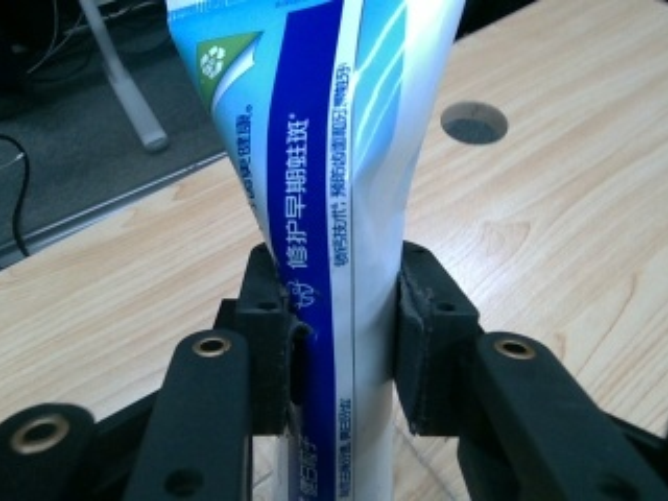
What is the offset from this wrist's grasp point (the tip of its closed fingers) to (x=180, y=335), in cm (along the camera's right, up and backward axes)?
(-8.9, -4.2, -14.3)

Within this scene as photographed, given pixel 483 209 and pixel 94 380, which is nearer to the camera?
pixel 94 380

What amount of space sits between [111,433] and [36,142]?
1491mm

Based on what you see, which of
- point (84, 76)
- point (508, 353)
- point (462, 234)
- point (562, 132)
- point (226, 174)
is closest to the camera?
point (508, 353)

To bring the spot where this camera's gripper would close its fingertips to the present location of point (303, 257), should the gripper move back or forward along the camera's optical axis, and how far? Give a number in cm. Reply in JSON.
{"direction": "back", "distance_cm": 3.0}

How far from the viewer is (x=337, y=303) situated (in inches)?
3.31

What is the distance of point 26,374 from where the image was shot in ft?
0.792

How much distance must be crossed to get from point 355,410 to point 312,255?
1.20 inches

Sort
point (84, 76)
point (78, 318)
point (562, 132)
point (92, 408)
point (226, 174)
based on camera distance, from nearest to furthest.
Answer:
1. point (92, 408)
2. point (78, 318)
3. point (226, 174)
4. point (562, 132)
5. point (84, 76)

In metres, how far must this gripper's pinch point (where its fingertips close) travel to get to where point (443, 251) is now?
0.189

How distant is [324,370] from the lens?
8.5 centimetres

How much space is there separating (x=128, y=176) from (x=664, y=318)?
1.196 m

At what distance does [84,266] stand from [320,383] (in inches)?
10.00

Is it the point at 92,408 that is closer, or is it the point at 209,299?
the point at 92,408

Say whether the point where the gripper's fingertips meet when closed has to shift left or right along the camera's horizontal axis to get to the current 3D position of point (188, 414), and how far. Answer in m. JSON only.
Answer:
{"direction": "left", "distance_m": 0.017}

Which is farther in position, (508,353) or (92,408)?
(92,408)

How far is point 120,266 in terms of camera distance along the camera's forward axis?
282mm

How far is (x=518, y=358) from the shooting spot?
0.072 m

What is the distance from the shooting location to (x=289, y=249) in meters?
0.084

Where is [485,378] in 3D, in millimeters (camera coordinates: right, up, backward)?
(22, -19, -68)

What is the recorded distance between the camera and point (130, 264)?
283 mm

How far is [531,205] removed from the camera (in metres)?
0.310

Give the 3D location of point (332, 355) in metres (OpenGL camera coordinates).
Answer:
(0.000, -0.020, -0.085)

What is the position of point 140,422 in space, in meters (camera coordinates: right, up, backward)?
(-0.028, -0.025, -0.064)

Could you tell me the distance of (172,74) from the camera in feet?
4.645

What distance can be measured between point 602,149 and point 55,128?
55.84 inches

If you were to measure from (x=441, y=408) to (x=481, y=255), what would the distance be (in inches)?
8.70
